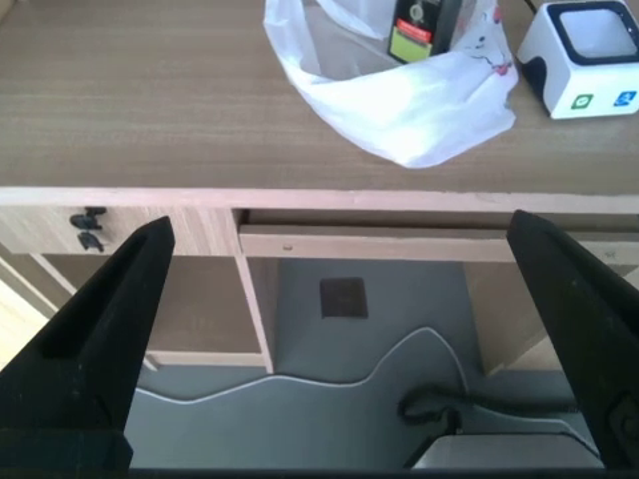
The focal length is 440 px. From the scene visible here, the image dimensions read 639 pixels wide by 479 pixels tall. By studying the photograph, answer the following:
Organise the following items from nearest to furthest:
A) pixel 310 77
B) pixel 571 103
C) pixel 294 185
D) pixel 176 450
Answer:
pixel 310 77
pixel 294 185
pixel 571 103
pixel 176 450

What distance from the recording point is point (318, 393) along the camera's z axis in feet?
3.25

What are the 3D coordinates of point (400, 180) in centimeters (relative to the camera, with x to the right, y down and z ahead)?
(7.5, -5.5, 42.2)

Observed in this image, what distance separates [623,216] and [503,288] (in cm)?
44.2

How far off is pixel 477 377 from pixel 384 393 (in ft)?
0.74

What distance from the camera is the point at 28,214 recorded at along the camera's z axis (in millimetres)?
459

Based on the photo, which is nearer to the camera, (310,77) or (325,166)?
(310,77)

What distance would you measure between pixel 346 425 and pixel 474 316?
415mm

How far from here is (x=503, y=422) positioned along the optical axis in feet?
3.24

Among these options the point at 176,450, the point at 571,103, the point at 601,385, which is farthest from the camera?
the point at 176,450

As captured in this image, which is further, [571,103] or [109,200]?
[571,103]

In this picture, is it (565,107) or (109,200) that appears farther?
(565,107)

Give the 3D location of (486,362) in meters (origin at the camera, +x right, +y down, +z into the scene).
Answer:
(0.382, 0.285, 1.026)

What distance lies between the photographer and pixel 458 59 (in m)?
0.40

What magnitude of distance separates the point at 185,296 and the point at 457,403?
662mm

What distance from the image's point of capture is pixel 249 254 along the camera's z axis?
1.758 ft

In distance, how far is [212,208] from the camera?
0.46 meters

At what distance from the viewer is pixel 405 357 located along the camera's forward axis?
41.29 inches

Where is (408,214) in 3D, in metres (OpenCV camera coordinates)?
(0.100, -0.027, 0.512)

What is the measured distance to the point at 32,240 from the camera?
1.642 feet

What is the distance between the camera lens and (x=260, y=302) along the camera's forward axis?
74.3 centimetres

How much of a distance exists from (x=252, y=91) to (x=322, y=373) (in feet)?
2.36

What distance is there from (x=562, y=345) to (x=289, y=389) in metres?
0.95
